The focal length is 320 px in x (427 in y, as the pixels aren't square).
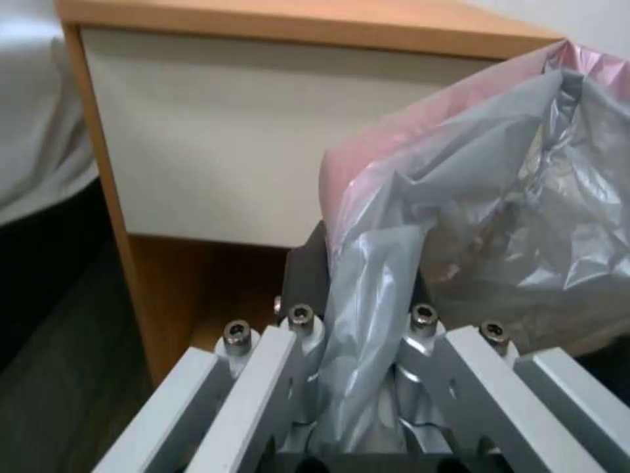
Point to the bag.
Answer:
(499, 216)

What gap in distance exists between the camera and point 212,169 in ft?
0.932

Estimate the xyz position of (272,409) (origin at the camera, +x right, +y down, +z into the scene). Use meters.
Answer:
(-0.010, 0.029, 0.073)

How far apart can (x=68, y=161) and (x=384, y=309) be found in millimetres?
372

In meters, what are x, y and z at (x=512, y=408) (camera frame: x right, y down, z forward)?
(0.040, 0.026, 0.065)

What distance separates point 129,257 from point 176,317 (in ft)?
0.469

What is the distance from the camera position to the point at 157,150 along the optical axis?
27.9 cm

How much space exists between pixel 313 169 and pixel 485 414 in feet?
0.737

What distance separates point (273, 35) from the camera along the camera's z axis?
227mm

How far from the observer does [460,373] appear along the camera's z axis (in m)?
0.078

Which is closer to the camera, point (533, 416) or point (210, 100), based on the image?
point (533, 416)

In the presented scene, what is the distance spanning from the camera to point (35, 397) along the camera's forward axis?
1.262 ft

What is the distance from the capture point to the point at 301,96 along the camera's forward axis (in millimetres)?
253

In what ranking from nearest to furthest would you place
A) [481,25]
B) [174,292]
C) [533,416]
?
[533,416] < [481,25] < [174,292]

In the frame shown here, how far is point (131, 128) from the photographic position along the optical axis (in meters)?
0.272

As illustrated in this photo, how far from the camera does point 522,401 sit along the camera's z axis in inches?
2.62

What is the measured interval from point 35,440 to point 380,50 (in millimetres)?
521

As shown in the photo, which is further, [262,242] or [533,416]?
[262,242]
